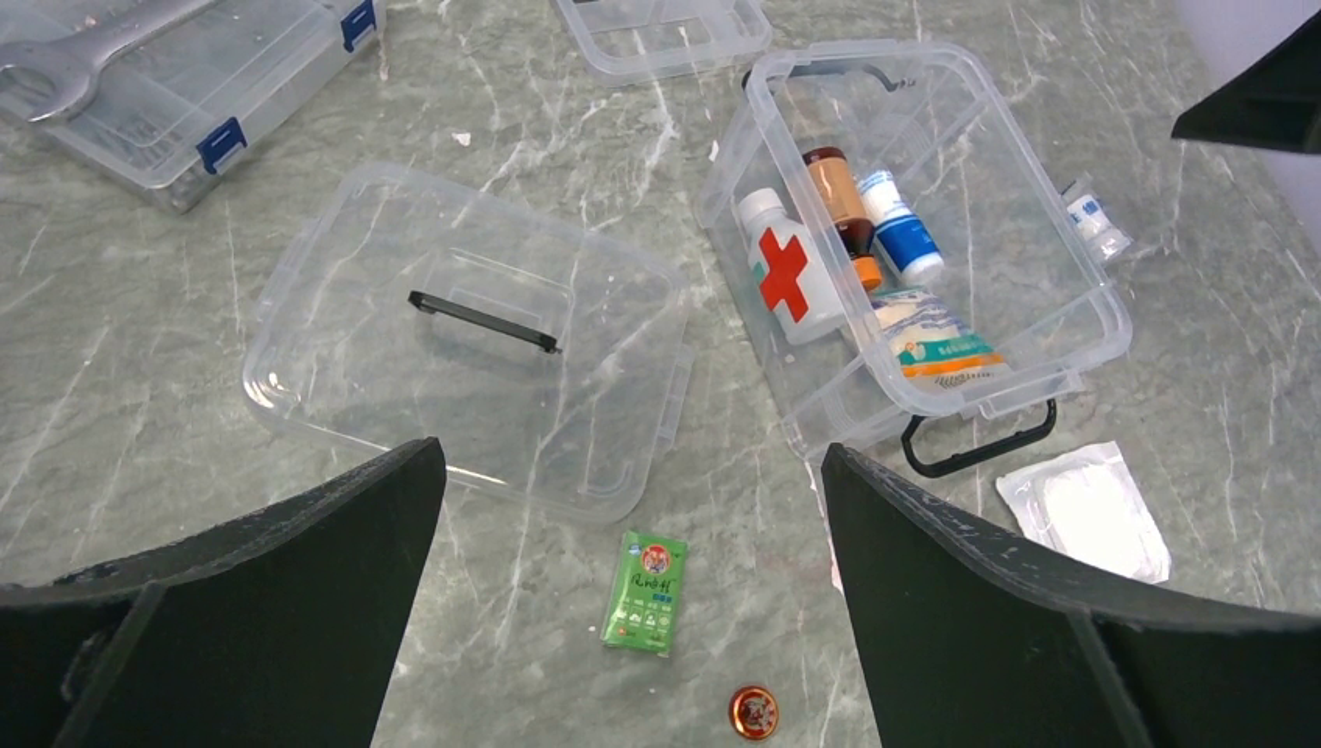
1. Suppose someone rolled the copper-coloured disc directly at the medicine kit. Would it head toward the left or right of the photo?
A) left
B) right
B
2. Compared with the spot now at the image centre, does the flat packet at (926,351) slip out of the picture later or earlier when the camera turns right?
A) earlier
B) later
B
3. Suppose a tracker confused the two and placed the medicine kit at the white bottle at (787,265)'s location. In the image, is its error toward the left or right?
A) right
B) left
B
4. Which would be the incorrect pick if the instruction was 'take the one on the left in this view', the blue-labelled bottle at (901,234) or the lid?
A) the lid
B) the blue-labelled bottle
B
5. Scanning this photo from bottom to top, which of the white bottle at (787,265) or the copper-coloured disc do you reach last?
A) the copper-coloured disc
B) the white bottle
B
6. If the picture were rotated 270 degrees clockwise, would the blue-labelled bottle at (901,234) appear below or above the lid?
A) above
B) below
A
